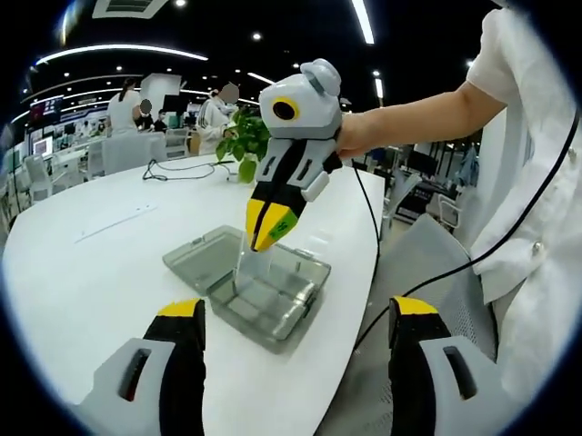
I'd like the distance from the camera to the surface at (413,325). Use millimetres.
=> 69 mm
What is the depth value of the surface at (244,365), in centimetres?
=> 16.5 cm
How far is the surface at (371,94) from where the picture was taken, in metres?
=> 3.984 m
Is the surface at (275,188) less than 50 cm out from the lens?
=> yes
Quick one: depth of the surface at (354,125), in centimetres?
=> 20.5 cm
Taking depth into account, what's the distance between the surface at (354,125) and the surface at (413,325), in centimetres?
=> 21.3 cm
